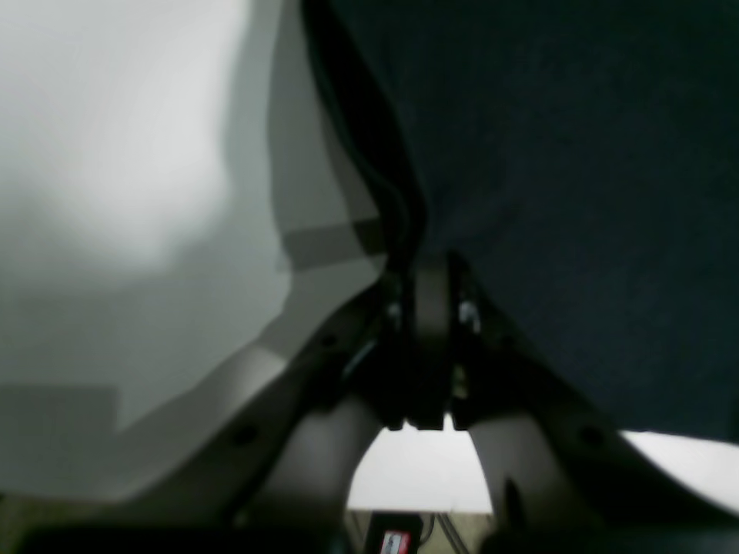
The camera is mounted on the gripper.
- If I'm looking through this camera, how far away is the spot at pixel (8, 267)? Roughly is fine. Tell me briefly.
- 13 cm.
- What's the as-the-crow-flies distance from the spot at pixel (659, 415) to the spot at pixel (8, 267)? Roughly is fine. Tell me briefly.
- Roughly 22 cm in a straight line.
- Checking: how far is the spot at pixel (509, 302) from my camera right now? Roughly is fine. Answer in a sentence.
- It's roughly 14 cm from the lens.
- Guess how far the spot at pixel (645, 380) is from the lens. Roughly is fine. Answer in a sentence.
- The spot at pixel (645, 380) sits about 15 cm away.
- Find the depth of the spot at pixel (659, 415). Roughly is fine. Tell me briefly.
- Maybe 15 cm.
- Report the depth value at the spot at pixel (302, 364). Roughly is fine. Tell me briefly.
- About 8 cm.
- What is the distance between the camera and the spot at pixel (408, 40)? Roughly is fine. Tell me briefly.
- Maybe 13 cm.
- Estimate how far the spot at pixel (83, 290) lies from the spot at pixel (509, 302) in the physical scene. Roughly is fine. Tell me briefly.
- About 13 cm apart.
